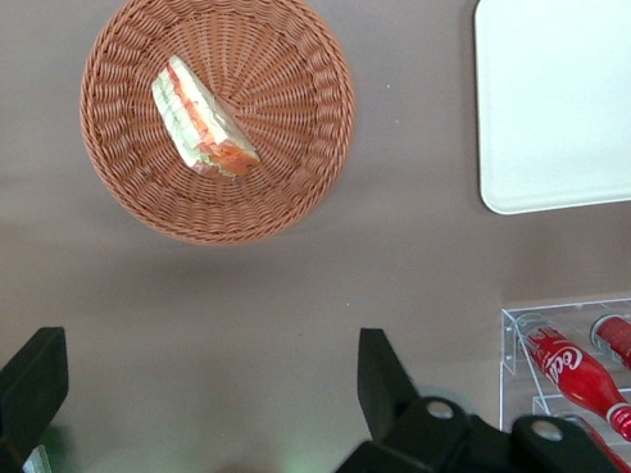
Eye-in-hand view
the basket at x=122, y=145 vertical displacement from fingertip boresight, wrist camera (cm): up by 2.0
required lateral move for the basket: left
